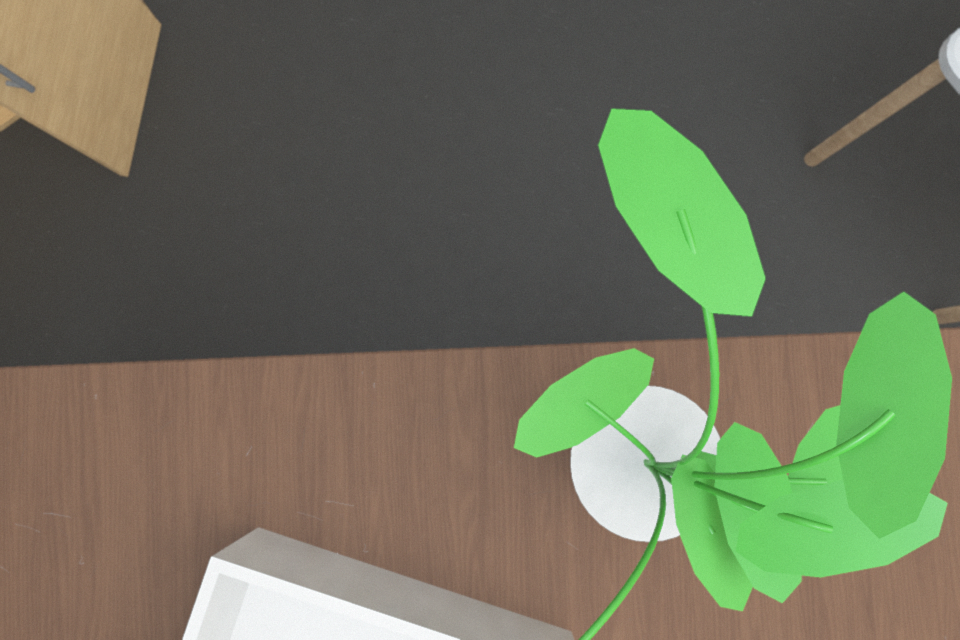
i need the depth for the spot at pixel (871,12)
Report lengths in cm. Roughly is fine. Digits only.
148
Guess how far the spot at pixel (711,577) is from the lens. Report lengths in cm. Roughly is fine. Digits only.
47
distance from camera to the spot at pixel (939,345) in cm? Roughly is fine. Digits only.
32
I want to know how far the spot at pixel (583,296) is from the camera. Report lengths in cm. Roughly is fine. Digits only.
143
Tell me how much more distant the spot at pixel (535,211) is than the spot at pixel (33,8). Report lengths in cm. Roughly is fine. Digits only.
34
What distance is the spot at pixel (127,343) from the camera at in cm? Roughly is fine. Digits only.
143
